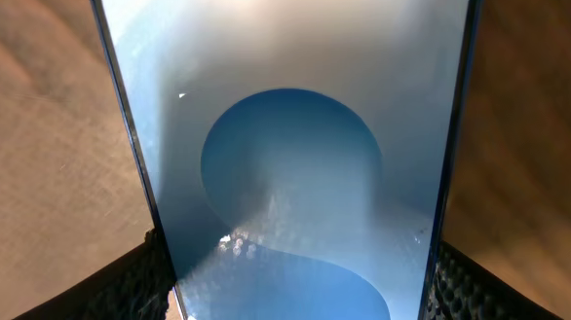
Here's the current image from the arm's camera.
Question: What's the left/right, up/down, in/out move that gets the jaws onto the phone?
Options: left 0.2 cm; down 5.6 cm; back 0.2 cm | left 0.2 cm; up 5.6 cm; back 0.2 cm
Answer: left 0.2 cm; up 5.6 cm; back 0.2 cm

